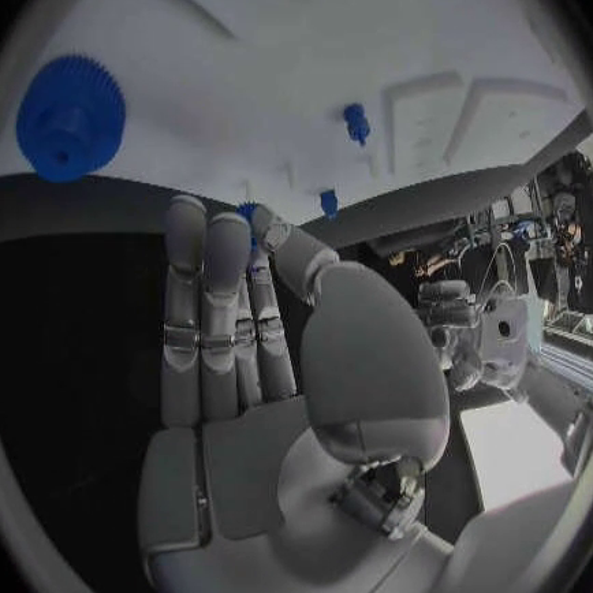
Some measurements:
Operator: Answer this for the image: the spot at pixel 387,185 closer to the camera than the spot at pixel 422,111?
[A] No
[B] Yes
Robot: A
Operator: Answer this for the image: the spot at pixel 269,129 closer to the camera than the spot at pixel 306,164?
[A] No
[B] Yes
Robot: B
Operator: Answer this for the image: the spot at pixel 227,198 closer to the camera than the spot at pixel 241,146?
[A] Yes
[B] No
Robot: B
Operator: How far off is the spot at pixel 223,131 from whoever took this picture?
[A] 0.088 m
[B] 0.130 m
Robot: A
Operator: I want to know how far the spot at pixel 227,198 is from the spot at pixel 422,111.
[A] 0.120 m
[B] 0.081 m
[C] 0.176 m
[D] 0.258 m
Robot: C
